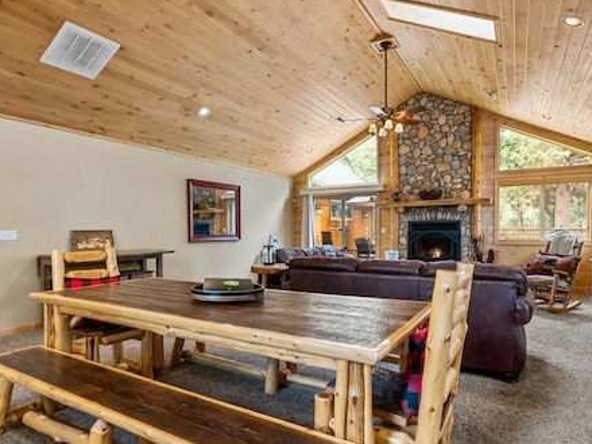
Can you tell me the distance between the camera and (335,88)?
20.7 feet

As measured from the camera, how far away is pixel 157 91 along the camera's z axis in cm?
485

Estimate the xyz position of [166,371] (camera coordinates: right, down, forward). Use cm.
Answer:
(-104, 121, 319)

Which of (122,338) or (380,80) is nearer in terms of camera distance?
(122,338)

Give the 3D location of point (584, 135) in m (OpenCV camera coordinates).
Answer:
(4.71, -1.40, 6.67)

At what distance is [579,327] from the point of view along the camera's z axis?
4.63 m

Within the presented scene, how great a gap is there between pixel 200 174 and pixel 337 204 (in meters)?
3.52

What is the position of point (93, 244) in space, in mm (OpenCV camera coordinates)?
(-2598, 300, 5129)

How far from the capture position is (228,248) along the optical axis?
24.7 ft

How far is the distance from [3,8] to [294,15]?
8.55ft

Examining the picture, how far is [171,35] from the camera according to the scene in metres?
4.12

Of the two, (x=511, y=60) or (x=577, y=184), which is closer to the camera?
(x=511, y=60)

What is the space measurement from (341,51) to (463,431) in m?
4.66

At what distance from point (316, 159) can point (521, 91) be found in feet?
14.3

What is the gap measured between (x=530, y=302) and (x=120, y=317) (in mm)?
2926

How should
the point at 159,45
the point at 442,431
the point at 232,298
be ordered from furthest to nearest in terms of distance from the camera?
the point at 159,45, the point at 232,298, the point at 442,431

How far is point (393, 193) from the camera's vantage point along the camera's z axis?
28.1ft

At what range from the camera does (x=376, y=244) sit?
28.6 feet

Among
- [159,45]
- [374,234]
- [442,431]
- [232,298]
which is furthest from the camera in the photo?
[374,234]

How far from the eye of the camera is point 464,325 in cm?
175

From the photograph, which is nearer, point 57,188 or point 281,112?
point 57,188

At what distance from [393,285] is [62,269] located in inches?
102

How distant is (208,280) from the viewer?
225 cm
